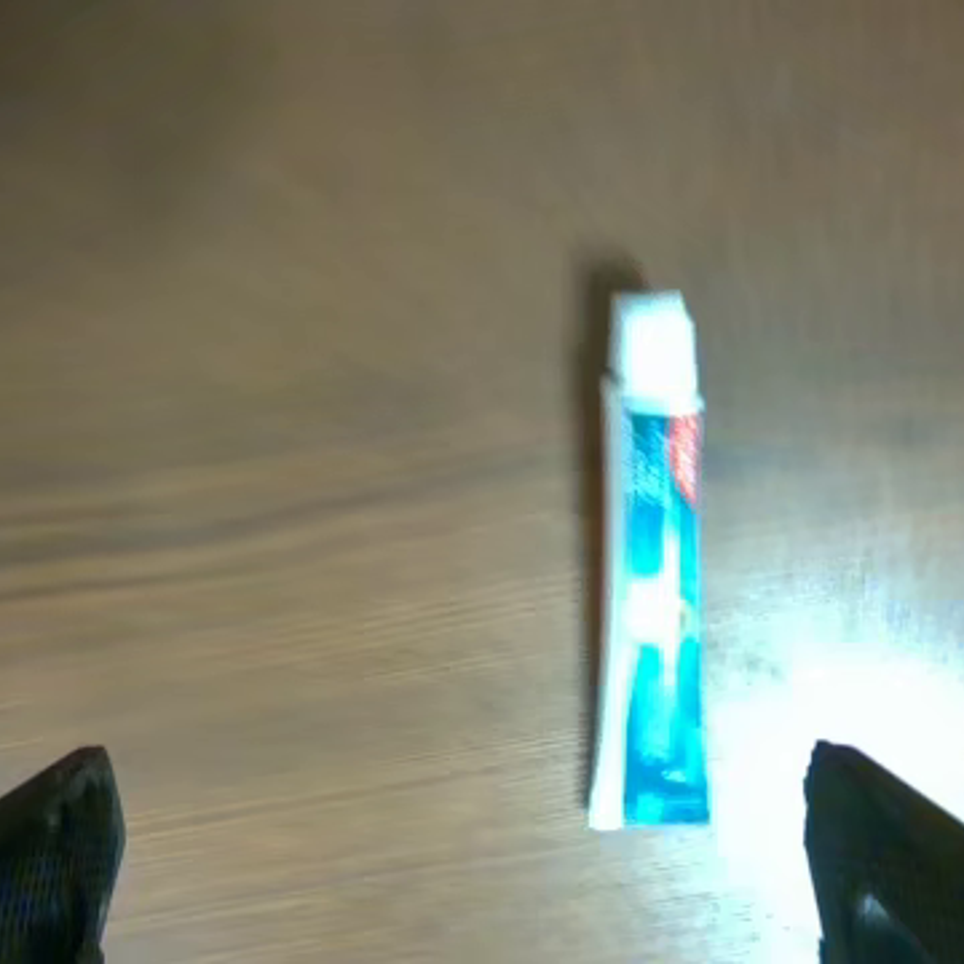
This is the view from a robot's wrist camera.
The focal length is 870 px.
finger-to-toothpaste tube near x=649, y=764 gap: 15.2 cm
